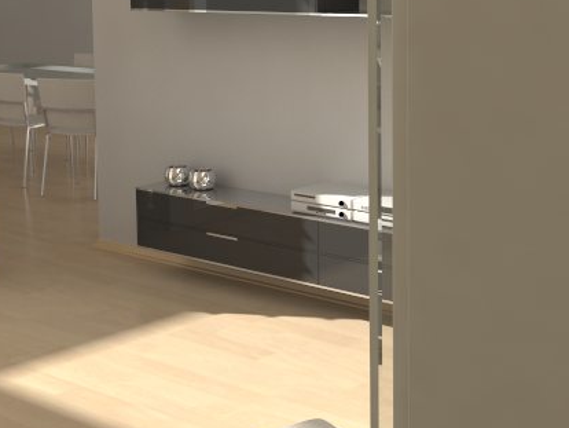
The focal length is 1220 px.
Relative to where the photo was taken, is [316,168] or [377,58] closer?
[377,58]

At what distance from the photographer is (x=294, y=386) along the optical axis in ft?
15.4

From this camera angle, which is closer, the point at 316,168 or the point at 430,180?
the point at 430,180

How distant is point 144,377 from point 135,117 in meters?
2.09

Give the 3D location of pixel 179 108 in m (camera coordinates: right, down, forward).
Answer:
(-0.54, -0.55, 6.28)

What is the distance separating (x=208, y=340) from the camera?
206 inches

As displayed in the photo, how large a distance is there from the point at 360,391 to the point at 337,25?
1.75 meters

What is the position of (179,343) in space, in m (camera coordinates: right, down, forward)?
(-0.44, 0.54, 5.19)

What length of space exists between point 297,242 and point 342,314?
39 centimetres

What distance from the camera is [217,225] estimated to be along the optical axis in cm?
581

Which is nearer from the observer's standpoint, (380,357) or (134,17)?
(380,357)

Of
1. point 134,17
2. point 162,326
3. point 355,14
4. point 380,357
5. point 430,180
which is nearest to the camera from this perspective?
point 430,180

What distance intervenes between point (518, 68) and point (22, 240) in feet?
22.6

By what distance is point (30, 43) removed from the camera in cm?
1312

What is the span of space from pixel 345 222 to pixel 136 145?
1.68m

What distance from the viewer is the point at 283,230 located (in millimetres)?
5535

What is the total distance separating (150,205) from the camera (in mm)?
6100

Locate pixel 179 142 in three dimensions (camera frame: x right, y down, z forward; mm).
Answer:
(-547, -372, 6321)

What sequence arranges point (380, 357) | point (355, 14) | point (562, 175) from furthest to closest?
1. point (355, 14)
2. point (380, 357)
3. point (562, 175)

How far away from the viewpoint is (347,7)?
5.34 metres

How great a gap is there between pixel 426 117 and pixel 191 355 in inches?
186

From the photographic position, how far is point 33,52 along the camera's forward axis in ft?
43.0

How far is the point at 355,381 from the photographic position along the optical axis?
4724 millimetres
